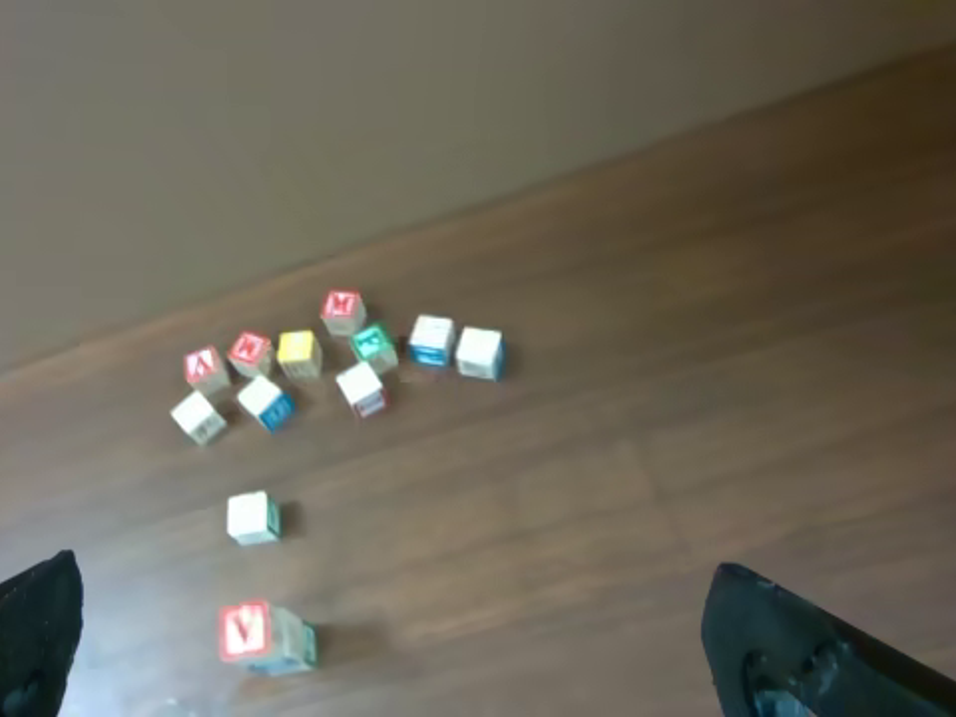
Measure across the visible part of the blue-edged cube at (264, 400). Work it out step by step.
True size ≈ 4.4 cm
Edge pixels: (248, 384), (285, 421)
Apparent size = √((285 − 248)² + (421 − 384)²) = 52 px
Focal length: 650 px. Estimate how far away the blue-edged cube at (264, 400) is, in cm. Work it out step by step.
Depth = focal length × true size / apparent size = 650 × 4.4 / 52 = 55.0 cm
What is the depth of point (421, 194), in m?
0.635
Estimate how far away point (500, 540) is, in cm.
46.9
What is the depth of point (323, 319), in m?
0.591
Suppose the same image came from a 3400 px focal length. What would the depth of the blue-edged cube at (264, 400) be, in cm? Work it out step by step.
Depth = focal length × true size / apparent size = 3400 × 4.4 / 52 = 287.7 cm
